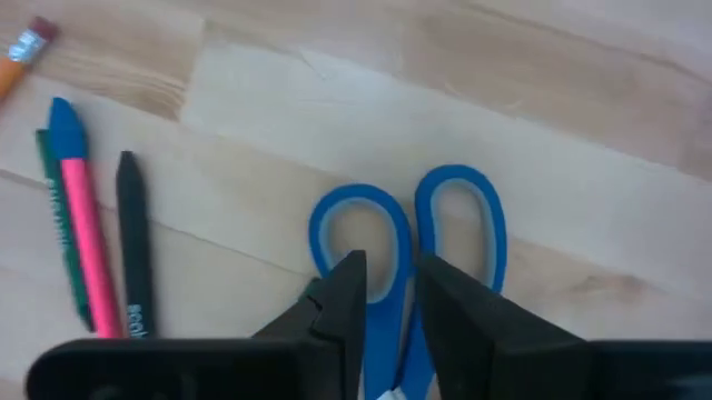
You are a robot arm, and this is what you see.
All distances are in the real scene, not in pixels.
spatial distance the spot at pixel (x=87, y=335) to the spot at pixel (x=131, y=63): 12 centimetres
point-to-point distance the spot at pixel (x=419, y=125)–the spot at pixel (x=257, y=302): 10 centimetres
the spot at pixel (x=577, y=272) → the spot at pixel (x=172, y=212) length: 17 centimetres
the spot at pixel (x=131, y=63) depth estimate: 15 centimetres
